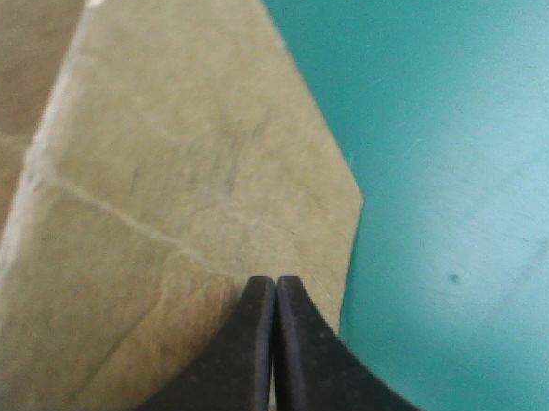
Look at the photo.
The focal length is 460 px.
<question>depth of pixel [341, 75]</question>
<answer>I'd estimate 10 inches.</answer>
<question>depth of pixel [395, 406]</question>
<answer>I'd estimate 3 inches.</answer>
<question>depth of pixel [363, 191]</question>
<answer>I'd estimate 9 inches.</answer>
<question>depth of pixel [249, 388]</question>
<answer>I'd estimate 3 inches.</answer>
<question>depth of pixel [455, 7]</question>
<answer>I'd estimate 10 inches.</answer>
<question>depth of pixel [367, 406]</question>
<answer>I'd estimate 3 inches.</answer>
